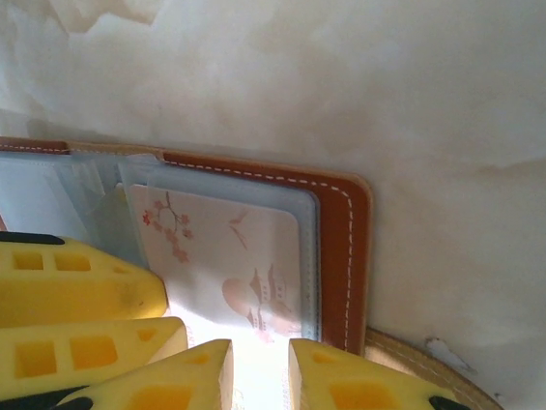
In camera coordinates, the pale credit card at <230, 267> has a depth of 10.3 centimeters.
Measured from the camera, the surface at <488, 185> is 6.9 centimeters away.
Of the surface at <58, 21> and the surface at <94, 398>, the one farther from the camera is the surface at <58, 21>.
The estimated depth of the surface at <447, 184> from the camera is 7.3 centimeters.
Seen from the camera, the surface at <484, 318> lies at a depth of 8.0 centimeters.
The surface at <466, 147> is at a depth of 6.9 centimeters.
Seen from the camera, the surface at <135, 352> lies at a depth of 8.8 centimeters.
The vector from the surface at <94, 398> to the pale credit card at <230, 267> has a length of 4.8 centimeters.
